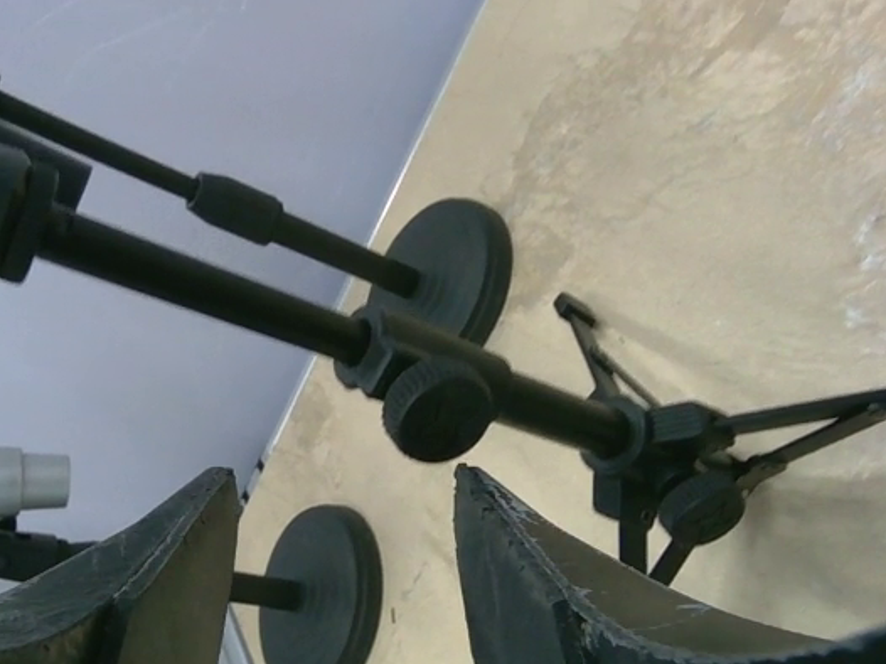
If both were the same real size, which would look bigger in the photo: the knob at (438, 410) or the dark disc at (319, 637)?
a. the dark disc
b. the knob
b
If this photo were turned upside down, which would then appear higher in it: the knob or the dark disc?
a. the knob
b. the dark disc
b
